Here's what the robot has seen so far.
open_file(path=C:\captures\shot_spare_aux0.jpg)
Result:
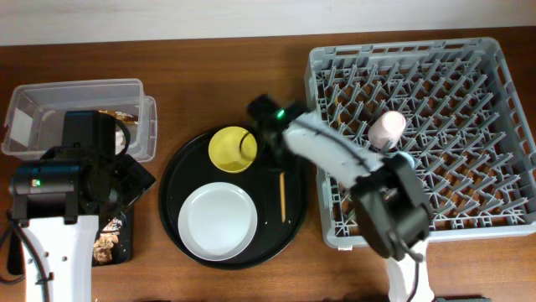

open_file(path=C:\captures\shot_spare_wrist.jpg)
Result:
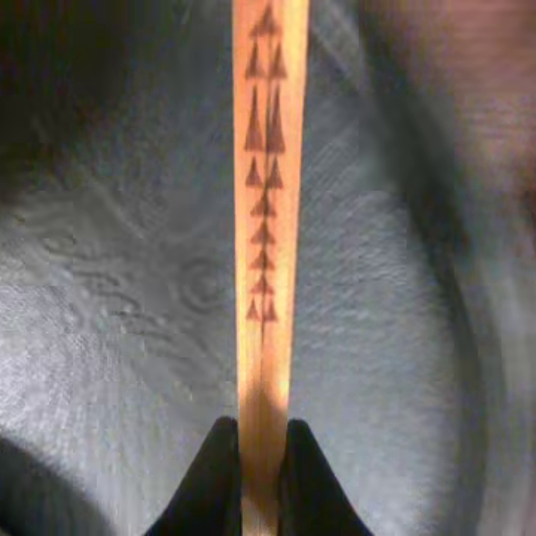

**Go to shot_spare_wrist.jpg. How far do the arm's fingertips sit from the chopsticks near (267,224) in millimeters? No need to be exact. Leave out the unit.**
51

